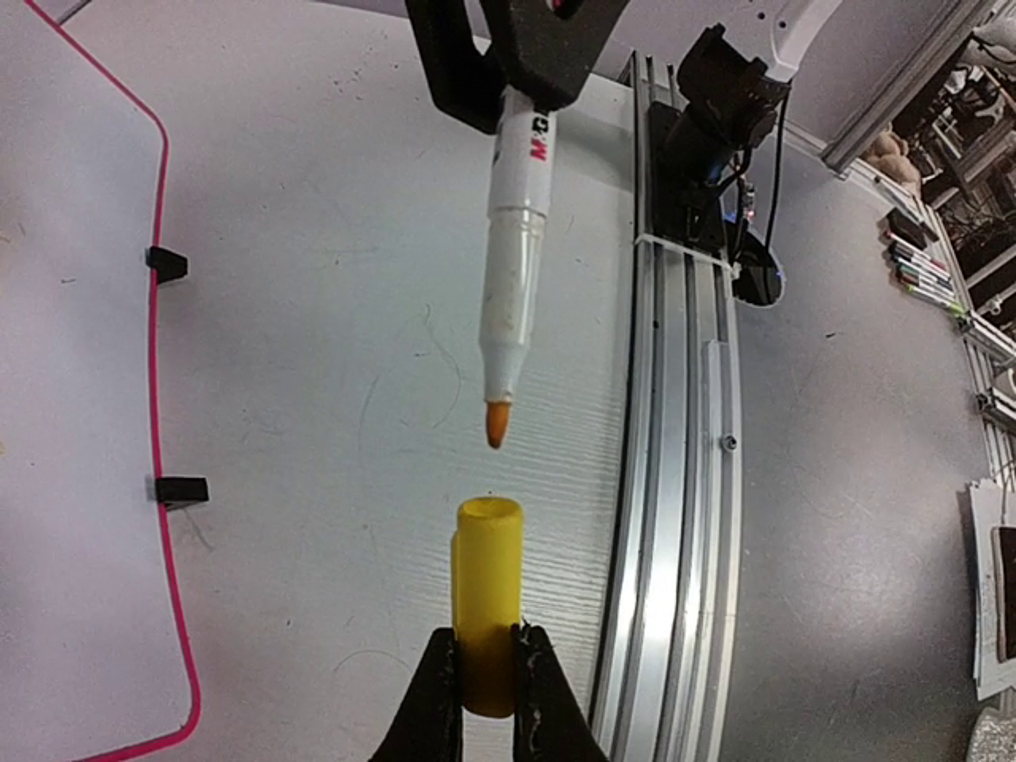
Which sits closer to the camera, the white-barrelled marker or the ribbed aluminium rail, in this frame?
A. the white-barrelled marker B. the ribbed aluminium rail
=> A
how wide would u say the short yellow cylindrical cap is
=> 0.011 m.
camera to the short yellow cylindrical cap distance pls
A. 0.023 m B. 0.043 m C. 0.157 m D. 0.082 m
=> D
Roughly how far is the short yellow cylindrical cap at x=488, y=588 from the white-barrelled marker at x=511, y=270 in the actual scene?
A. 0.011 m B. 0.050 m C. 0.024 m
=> B
